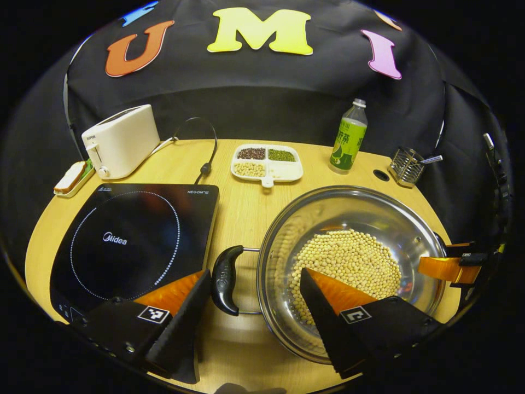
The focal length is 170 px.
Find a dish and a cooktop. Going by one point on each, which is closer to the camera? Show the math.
Dish: pixel (267, 168), depth ~ 35.2 cm
Cooktop: pixel (130, 240), depth ~ 16.5 cm
Compare the depths: 16.5 < 35.2
Closer to the camera: cooktop
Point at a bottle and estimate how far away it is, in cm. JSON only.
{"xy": [348, 143], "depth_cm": 31.8}
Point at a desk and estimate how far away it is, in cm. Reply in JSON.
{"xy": [240, 202], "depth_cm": 29.5}
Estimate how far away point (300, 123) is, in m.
0.520
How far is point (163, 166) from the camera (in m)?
0.370
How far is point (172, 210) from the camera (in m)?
0.211
